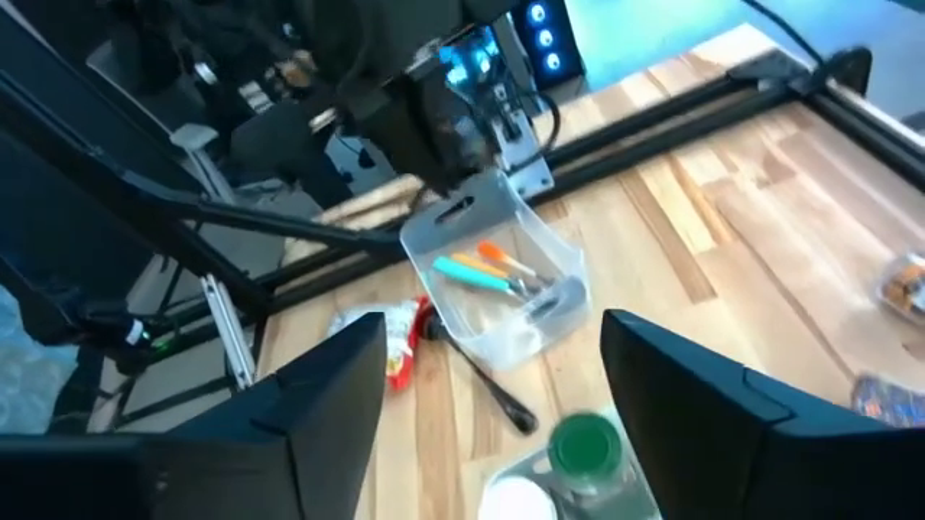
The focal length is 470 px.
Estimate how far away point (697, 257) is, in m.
0.450
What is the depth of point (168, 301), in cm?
268.0
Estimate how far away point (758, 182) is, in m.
0.474
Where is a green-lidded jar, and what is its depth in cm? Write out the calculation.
Pixel: (586, 447)
Edge pixels: (548, 454), (622, 454)
Span in pixels = 622 - 548 = 74 px
Real span ≈ 4.2 cm
Depth = focal length * real span / span in pixels = 470 * 4.2 / 74 = 26.7 cm
